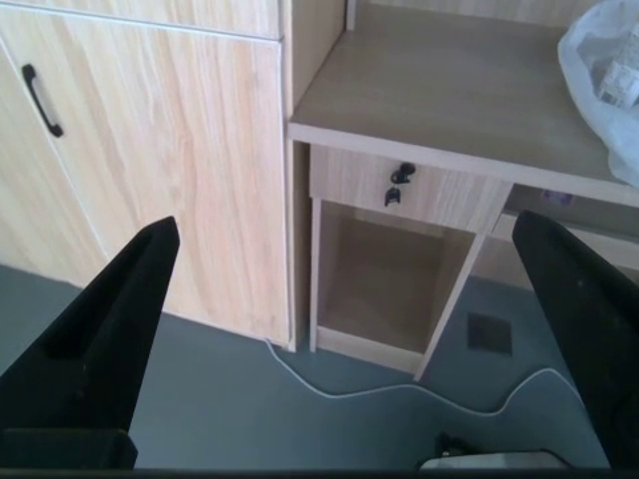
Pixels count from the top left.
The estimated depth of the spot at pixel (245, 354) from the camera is 975 mm.
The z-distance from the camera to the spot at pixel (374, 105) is 582 mm.
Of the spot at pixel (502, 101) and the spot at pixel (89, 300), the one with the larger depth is the spot at pixel (502, 101).
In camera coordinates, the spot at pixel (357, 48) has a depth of 681 mm.
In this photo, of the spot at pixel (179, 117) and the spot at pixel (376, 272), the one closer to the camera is the spot at pixel (179, 117).
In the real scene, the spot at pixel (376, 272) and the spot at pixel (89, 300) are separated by 940 mm, point to point.
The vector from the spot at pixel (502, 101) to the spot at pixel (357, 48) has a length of 229 mm.
